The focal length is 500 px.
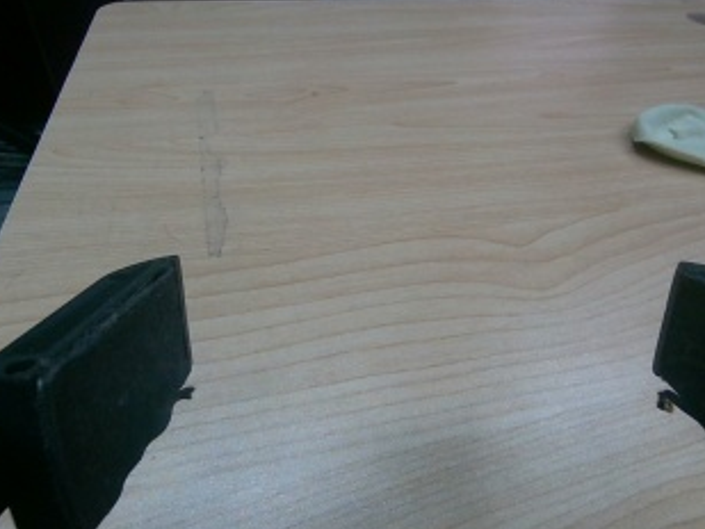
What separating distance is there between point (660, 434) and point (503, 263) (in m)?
0.080

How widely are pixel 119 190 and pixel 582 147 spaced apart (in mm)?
237

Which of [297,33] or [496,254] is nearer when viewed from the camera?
[496,254]

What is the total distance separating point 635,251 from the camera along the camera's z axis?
7.92 inches

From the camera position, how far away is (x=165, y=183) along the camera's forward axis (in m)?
0.232

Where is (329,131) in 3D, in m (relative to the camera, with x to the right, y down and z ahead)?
(-0.012, -0.073, 0.272)

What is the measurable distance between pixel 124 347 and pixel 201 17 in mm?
419

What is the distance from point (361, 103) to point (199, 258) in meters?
0.155

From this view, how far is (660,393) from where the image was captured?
0.148m

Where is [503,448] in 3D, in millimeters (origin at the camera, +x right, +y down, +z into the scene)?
(42, 52, 137)

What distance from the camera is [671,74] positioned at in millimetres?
354

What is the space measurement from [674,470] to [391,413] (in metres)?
0.080

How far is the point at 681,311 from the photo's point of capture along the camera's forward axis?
0.082 metres

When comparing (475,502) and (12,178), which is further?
(12,178)

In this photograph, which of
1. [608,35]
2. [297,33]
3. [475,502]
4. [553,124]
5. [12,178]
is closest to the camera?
[475,502]

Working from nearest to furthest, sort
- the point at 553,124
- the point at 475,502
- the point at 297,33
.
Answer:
1. the point at 475,502
2. the point at 553,124
3. the point at 297,33

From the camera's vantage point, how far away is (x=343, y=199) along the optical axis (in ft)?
0.738

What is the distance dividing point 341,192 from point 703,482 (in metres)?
0.169

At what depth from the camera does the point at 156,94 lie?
301 millimetres

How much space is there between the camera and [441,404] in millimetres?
148

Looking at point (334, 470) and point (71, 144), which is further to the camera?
point (71, 144)

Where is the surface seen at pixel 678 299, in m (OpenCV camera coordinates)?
(0.057, 0.006, 0.083)

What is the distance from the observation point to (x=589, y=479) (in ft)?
0.427
